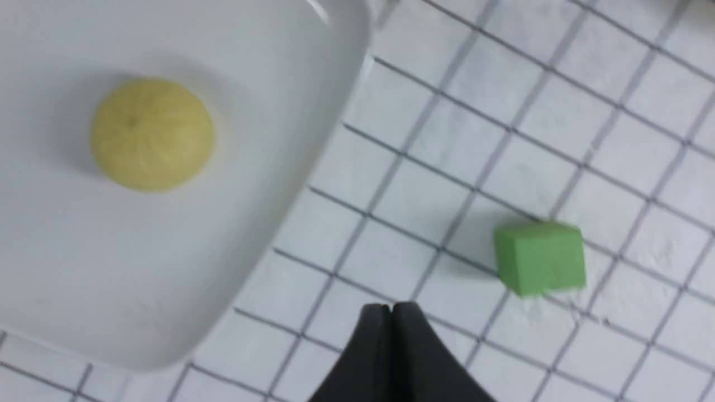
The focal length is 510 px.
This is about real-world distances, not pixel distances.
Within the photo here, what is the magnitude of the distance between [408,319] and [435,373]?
0.068ft

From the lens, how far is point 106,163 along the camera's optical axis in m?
0.232

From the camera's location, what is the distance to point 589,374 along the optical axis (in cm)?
30.3

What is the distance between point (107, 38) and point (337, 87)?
0.119m

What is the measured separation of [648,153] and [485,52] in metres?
0.111

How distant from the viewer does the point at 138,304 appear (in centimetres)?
27.2

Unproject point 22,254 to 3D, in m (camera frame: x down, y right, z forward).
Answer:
(0.023, -0.181, 0.267)

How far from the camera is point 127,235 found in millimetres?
269

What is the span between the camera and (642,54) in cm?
28.7

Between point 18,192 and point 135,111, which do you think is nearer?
point 135,111

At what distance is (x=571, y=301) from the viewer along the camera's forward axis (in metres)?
0.298

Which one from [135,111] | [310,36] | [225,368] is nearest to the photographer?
[135,111]

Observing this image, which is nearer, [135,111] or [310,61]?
[135,111]

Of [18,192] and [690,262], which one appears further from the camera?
[690,262]

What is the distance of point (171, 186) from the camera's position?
0.238 metres

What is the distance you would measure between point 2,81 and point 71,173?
5.7 cm

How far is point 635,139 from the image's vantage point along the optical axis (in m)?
0.291

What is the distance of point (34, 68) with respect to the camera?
0.259m

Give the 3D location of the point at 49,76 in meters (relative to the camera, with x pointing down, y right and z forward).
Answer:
(-0.068, -0.162, 0.260)

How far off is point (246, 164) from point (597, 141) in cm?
19.7

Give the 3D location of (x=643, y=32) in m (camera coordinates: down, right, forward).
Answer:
(-0.100, 0.155, 0.285)

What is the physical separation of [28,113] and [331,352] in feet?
0.669

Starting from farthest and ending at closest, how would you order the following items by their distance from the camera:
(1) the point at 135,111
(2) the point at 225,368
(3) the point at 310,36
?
1. (2) the point at 225,368
2. (3) the point at 310,36
3. (1) the point at 135,111
